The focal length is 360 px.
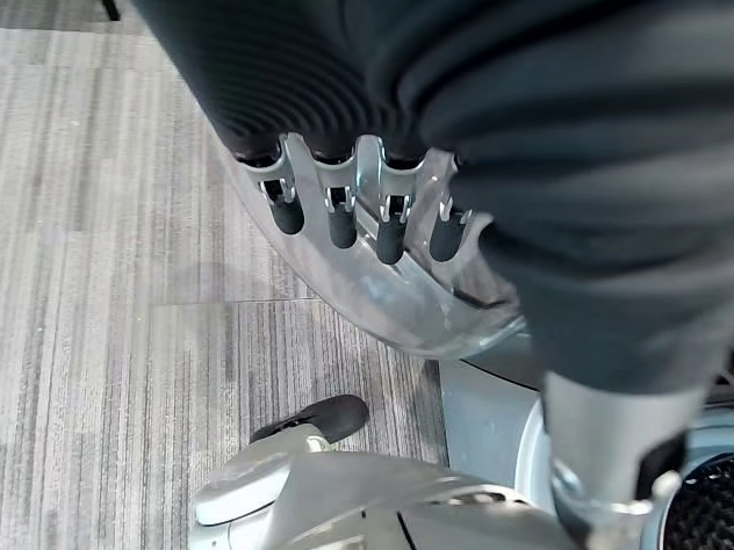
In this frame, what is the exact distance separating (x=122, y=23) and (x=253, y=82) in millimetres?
840

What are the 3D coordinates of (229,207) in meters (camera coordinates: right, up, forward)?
(-0.223, 0.109, 0.607)

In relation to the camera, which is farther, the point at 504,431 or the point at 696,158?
the point at 504,431

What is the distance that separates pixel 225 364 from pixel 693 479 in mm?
539

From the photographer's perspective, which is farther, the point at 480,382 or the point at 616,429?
the point at 480,382

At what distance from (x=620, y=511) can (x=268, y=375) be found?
0.51 meters

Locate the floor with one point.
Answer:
(114,288)

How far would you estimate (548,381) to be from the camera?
7.8cm

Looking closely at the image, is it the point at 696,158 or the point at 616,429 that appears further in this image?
the point at 616,429

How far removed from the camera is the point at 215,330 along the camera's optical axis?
54.8 centimetres

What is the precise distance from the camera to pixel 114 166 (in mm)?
598

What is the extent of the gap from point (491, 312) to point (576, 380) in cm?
16.1

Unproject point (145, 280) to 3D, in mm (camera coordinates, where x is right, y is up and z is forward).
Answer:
(-330, -9, 555)

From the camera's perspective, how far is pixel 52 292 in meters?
0.53

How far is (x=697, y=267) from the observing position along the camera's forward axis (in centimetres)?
5.4

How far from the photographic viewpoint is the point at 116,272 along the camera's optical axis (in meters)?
0.55

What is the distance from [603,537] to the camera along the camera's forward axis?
8.8 cm

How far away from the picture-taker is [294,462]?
0.721ft
